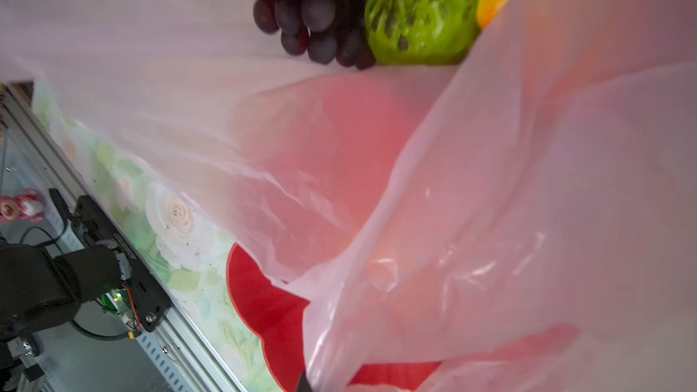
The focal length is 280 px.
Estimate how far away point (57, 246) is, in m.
0.424
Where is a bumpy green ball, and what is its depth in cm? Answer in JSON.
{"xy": [421, 28], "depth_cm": 13.7}
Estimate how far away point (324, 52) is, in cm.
16.4
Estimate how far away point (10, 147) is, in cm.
45.7
